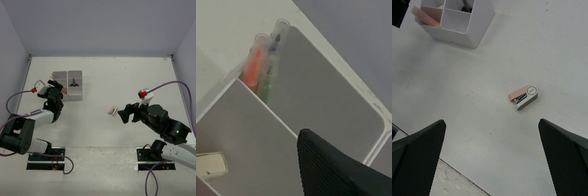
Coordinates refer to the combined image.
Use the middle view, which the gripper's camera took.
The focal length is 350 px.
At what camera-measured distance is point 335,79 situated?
230 millimetres

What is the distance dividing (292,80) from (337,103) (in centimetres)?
3.3

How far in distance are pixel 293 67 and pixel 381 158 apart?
0.089 m

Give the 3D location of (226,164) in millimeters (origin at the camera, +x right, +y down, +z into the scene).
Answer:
(-46, 45, 236)

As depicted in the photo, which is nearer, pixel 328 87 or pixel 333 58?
pixel 328 87

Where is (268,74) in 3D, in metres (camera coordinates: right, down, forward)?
(-0.015, -0.013, 0.199)

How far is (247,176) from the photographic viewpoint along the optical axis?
24.3cm

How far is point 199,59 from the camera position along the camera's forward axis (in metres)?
0.333

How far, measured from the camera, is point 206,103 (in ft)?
0.641

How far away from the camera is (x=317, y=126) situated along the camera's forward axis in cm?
25.0

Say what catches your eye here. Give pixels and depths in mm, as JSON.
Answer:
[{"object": "white eraser", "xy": [206, 165], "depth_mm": 224}]

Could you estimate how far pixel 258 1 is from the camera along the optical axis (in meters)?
0.441

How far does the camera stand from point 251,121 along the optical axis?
210 millimetres

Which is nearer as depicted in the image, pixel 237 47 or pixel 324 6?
pixel 237 47

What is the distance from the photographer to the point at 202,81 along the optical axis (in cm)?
32.4

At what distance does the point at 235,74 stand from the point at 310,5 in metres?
0.352

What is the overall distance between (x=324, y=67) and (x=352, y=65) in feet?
1.071

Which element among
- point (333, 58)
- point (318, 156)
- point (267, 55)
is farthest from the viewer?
point (333, 58)
